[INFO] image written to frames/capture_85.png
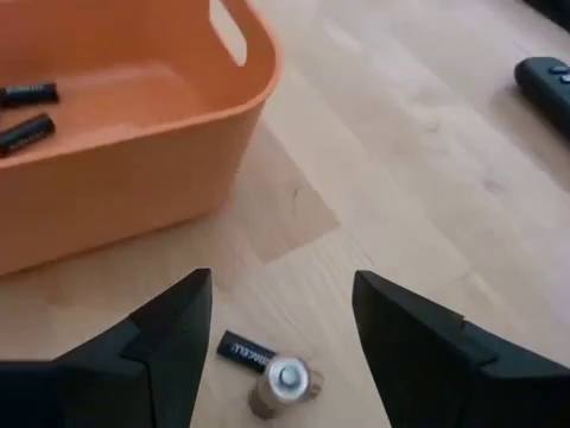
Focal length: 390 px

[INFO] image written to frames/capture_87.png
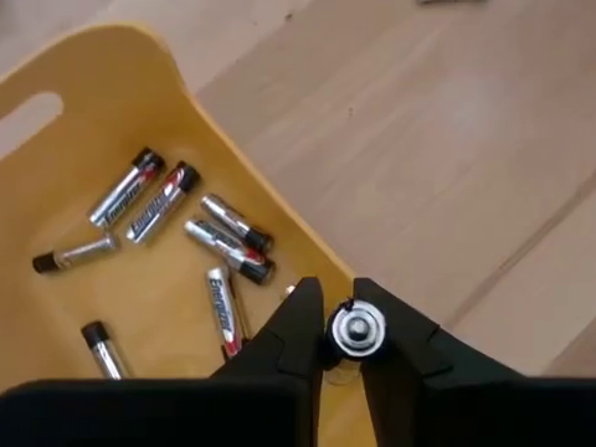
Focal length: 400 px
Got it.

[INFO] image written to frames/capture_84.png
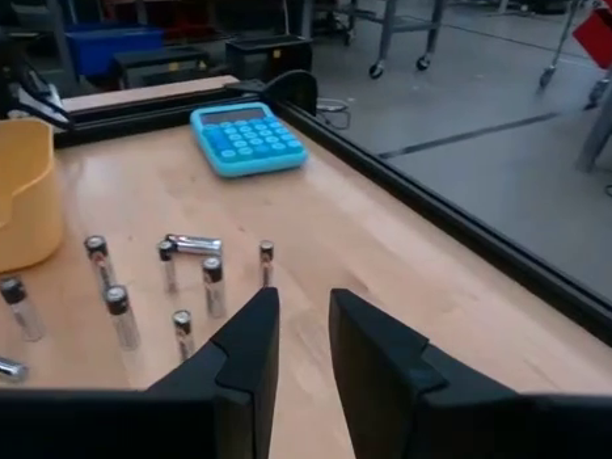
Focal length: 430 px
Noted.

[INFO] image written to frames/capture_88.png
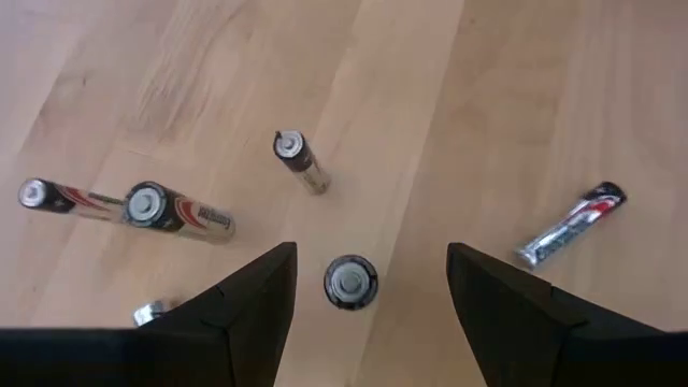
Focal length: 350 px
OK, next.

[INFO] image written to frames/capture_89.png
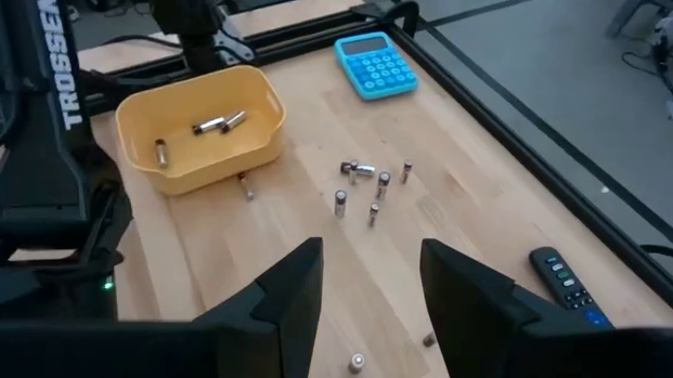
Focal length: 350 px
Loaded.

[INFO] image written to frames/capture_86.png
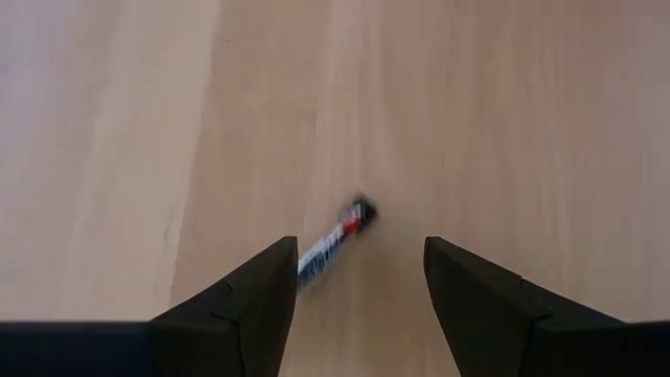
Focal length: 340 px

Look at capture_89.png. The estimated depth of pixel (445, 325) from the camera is 8.6 cm.
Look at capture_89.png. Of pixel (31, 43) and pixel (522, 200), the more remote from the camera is pixel (522, 200).
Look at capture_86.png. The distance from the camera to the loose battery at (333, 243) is 13.0 cm.
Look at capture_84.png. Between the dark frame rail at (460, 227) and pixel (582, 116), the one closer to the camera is the dark frame rail at (460, 227).
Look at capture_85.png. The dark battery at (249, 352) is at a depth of 15.5 cm.
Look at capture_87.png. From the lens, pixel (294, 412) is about 3.9 cm away.
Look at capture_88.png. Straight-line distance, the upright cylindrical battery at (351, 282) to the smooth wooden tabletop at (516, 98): 11.4 cm.
